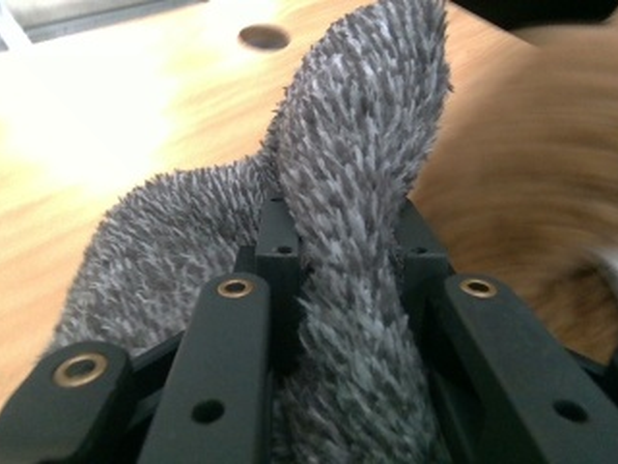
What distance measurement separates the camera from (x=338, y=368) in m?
0.07

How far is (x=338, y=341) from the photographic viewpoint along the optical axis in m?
0.08

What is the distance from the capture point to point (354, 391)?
7.2 cm

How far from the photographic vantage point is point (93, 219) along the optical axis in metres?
0.25

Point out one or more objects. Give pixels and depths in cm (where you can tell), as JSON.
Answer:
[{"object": "cloth", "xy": [352, 194], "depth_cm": 8.7}, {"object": "bear", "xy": [553, 145]}]

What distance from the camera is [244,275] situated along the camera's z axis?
3.10 inches

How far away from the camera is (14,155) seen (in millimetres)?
274

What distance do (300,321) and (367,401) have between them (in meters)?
0.02

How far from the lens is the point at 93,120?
0.30 metres

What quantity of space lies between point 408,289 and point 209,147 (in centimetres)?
24.6

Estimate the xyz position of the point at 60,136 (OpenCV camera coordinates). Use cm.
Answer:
(-17.3, -6.7, 29.0)

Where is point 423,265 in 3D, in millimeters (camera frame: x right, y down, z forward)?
(22, 7, 82)

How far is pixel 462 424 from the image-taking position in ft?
0.21

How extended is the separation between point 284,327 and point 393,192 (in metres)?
0.04

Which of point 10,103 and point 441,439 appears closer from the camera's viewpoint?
point 441,439

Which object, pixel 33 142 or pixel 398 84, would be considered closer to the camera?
pixel 398 84

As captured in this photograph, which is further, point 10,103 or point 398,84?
point 10,103
